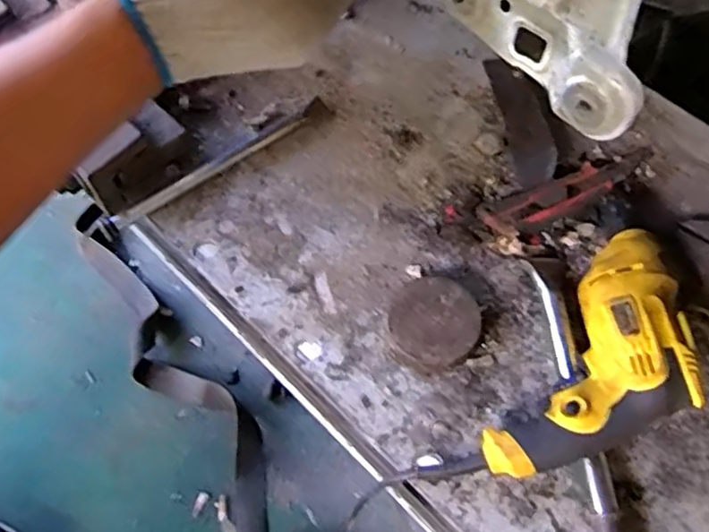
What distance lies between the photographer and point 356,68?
0.791m

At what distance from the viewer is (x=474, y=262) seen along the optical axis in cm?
66.1

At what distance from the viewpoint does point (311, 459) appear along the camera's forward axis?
110.0cm

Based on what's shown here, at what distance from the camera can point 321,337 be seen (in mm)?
630

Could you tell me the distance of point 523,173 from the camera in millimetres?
702

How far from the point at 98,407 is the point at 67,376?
0.273ft

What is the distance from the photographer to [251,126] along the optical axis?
74.6 centimetres

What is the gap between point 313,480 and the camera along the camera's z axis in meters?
1.083

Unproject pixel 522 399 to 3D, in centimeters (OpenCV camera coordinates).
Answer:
(14.4, 11.5, 59.4)

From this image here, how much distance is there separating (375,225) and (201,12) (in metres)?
0.382

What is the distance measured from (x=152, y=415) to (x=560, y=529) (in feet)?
2.532

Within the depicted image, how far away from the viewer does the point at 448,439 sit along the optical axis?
22.87 inches

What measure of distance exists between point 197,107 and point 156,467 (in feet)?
2.004

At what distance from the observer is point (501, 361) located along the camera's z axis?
2.010 ft

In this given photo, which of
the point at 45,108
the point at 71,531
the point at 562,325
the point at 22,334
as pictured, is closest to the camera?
the point at 45,108

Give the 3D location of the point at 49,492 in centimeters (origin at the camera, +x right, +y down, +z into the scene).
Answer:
(-45.9, 34.1, 106.4)

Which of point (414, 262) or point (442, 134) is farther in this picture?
point (442, 134)

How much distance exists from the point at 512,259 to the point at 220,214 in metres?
0.289

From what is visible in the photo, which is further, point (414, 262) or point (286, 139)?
point (286, 139)

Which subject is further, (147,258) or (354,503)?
(147,258)

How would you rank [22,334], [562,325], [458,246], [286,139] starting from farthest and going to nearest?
[22,334]
[286,139]
[458,246]
[562,325]

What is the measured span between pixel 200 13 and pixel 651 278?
1.374ft

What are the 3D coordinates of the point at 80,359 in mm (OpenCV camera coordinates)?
(-463, 158, 1191)
